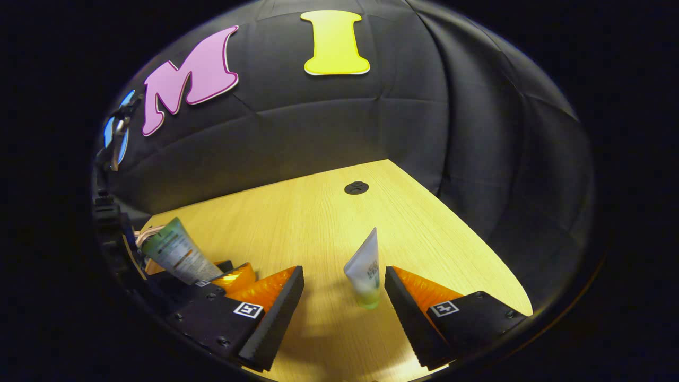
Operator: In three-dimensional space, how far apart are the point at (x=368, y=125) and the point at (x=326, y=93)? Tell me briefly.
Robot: I'd say 156 mm.
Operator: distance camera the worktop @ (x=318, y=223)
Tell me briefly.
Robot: Looks like 302 mm.
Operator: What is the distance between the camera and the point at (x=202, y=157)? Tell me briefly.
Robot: 350 mm, roughly.
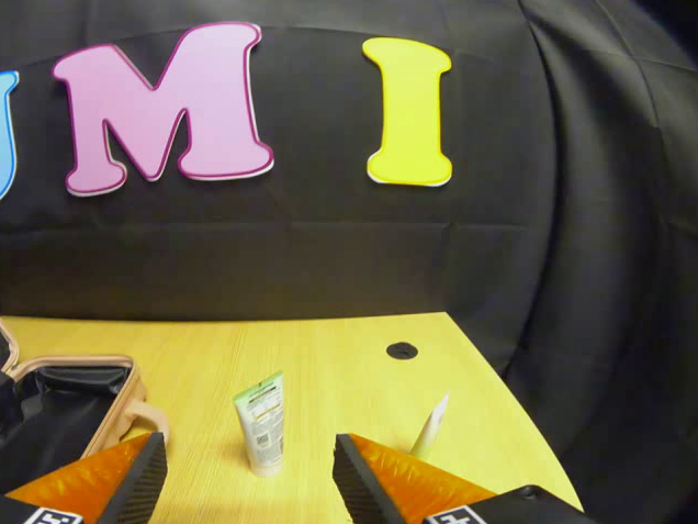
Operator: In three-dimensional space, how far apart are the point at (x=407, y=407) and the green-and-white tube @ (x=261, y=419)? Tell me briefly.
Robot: I'd say 251 mm.
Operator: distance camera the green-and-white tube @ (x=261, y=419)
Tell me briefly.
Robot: Looks like 282 mm.
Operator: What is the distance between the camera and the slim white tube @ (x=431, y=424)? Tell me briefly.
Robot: 300 mm, roughly.
